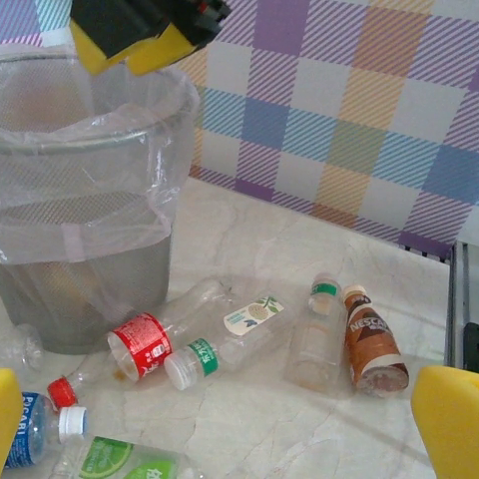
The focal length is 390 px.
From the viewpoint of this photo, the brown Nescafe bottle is 0.418 metres away.
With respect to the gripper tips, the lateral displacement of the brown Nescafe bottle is 0.179 metres to the right.
